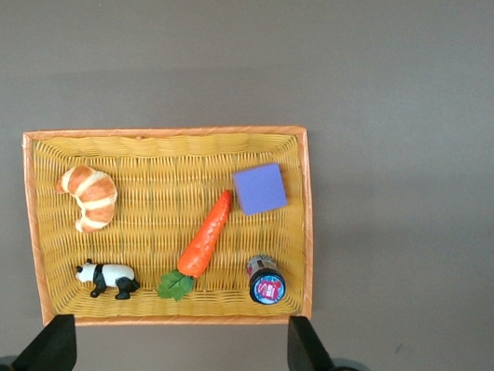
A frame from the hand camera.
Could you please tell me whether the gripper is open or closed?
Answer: It is open.
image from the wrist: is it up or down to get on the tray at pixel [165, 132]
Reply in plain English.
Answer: In my own camera frame, to point at the tray at pixel [165, 132] I have to go up.
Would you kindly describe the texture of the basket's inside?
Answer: Woven, wicker-like ribbing.
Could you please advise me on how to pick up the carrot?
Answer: Please grip it gently across the middle of its orange body, keeping clear of the green leaves.
